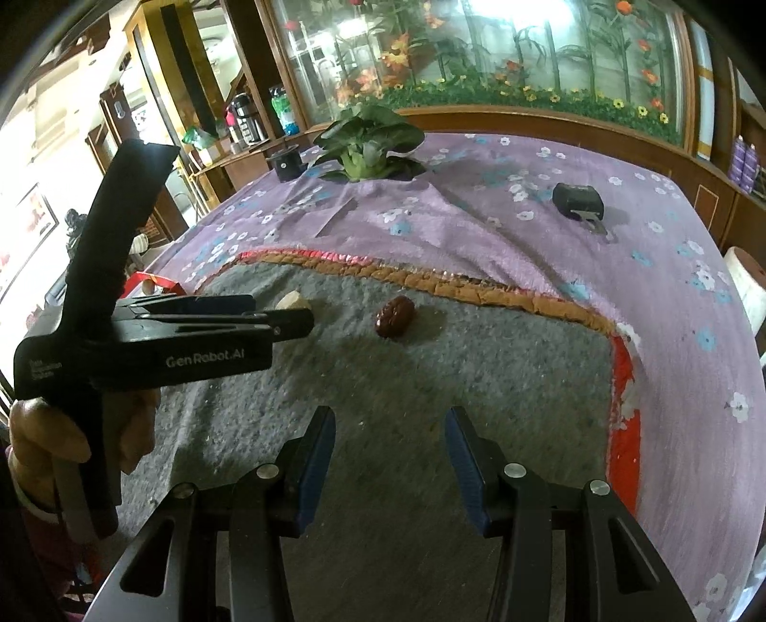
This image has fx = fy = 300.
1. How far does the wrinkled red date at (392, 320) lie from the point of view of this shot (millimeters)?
177mm
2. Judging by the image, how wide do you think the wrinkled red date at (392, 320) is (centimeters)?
1.9cm
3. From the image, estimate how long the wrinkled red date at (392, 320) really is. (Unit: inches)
1.2in
